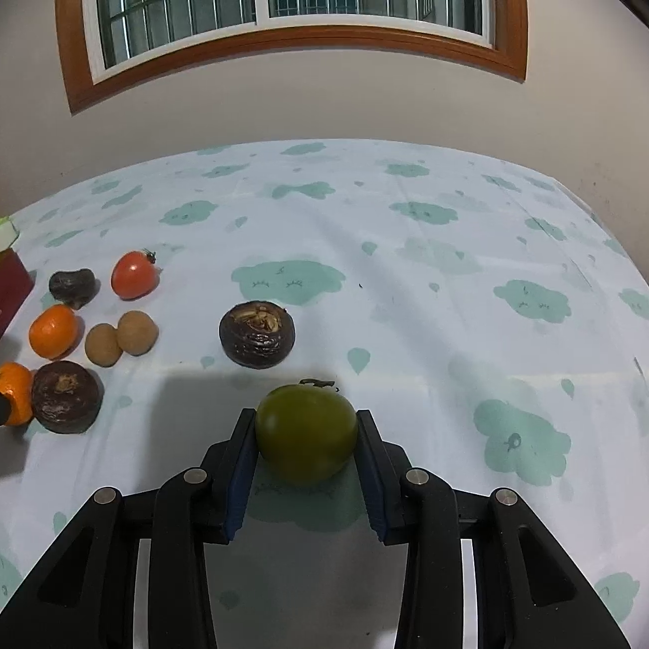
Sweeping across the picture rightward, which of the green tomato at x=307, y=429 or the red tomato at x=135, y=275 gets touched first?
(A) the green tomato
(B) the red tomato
(B) the red tomato

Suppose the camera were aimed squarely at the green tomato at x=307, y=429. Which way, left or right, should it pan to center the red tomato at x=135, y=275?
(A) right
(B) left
(B) left

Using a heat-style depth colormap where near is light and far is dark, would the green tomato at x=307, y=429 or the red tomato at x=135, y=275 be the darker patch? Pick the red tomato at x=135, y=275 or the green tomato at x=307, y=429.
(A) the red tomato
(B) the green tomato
(A) the red tomato

